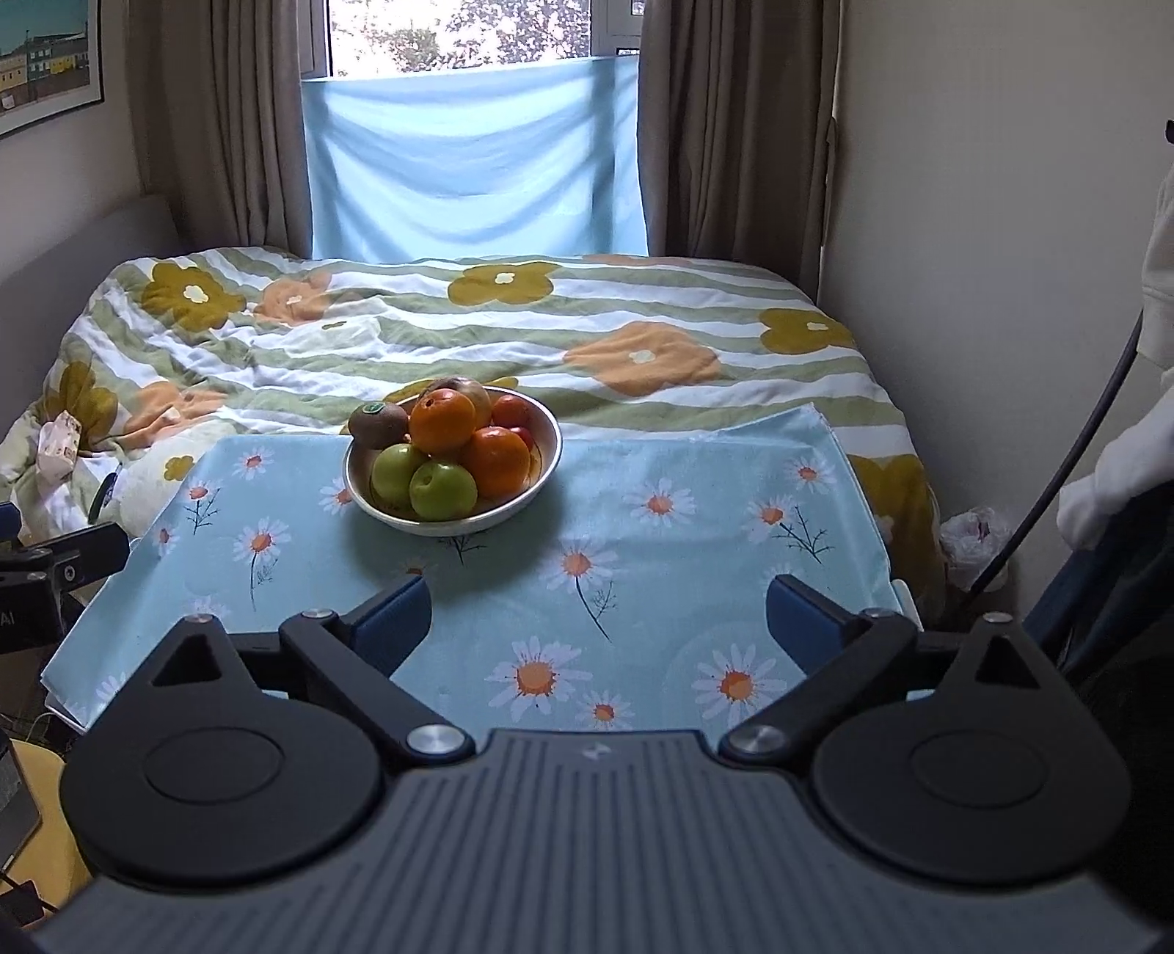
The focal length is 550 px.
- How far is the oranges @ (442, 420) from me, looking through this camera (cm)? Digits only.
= 42.2
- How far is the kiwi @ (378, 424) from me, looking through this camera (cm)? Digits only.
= 45.4
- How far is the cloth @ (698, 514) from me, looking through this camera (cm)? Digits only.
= 45.6
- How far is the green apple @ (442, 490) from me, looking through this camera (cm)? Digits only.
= 40.1
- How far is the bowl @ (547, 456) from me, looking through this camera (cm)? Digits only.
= 48.1
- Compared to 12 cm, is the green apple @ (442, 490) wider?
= no
